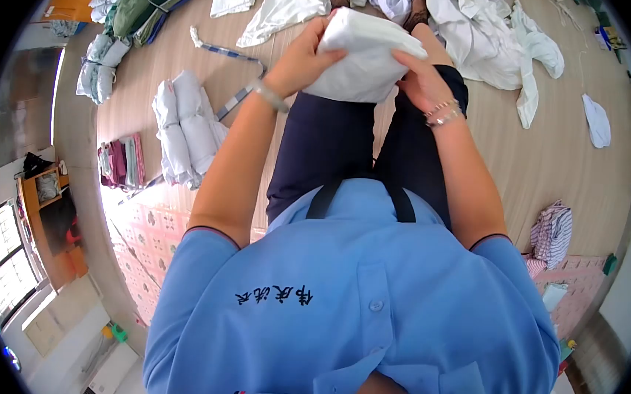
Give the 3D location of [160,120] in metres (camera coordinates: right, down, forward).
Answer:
(-0.533, -0.267, 0.611)

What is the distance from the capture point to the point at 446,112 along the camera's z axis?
0.292m

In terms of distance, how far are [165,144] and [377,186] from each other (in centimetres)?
67.9

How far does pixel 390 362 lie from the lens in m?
0.123

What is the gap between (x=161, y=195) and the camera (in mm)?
904

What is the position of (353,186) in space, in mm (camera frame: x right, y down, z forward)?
(58, -16, 347)

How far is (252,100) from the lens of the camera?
26.8 centimetres

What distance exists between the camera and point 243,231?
31.3 centimetres

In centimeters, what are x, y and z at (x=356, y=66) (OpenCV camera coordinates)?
(5.9, -19.2, 28.8)

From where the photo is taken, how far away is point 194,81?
64.4cm

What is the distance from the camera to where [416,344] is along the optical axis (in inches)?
5.10

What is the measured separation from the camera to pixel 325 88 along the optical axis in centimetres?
32.4

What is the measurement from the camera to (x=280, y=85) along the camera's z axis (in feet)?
0.826

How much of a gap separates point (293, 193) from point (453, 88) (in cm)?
39.1
